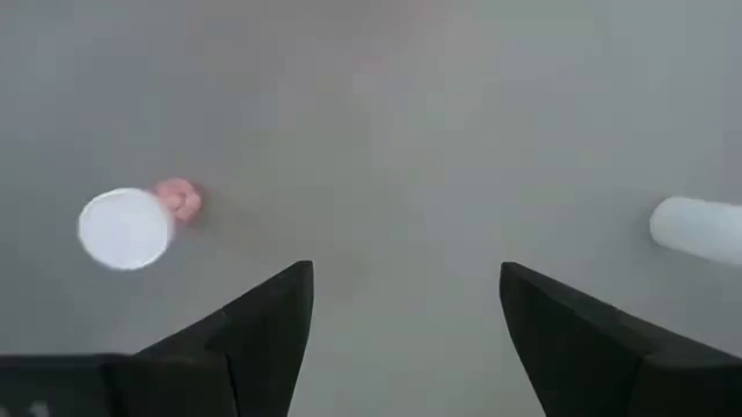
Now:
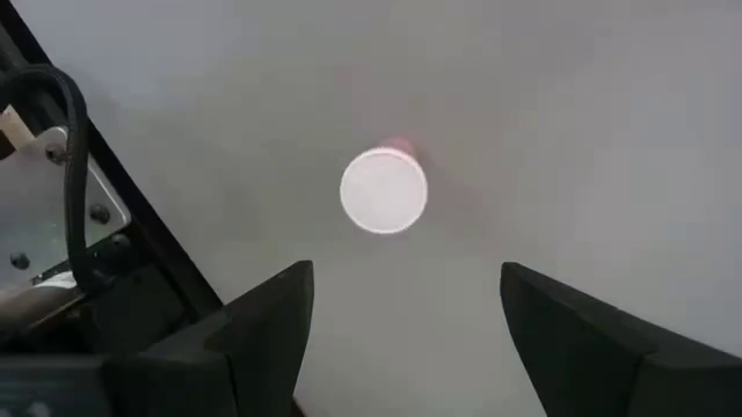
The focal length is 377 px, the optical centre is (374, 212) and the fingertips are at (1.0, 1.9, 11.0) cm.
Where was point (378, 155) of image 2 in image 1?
[114, 196]
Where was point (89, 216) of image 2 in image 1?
out of view
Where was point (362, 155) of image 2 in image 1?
[99, 197]
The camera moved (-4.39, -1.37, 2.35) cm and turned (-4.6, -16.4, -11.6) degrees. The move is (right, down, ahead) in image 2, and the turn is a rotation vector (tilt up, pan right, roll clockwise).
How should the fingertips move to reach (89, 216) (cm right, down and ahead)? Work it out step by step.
Same point in image 1: out of view, so can't triangulate
Depth ≈ 17.9 cm
Right of the camera ≈ -13.7 cm
Down from the camera ≈ 0.2 cm
Offset = (right, down, depth) - fingertips = (-13.7, 0.2, 17.9) - (1.0, 1.9, 11.0) = (-14.7, -1.7, 6.9) cm
Would closing now pinch that exact spot? no
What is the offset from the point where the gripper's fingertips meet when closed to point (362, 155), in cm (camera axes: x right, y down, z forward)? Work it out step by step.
Same point in image 1: (99, 197)
Lens distortion: small
Without the rotation = (99, 197) rotated by (4.6, 16.4, 11.6) degrees = (246, 133)
Shift in x = 246 - 362 = -116 px
Pixels from centre = 246 - 374 = -128 px
Depth = (focal length · move right - pixels from centre · move ahead) / shift = (377 · (-4.39) - (-128) · 2.35) / (-116) = (-1655.03 - (-300.8)) / (-116) = -1354.23 / (-116) = 11.7 cm
Right of the camera = (x - centre x) · depth / focal length = (362 - 374) · 11.7 / 377 = -0.4 cm
Down from the camera = (y - centre y) · depth / focal length = (155 - 212) · 11.7 / 377 = -1.8 cm
Offset = (right, down, depth) - fingertips = (-0.4, -1.8, 11.7) - (1.0, 1.9, 11.0) = (-1.4, -3.7, 0.7) cm
Would closing now pinch that exact spot? no
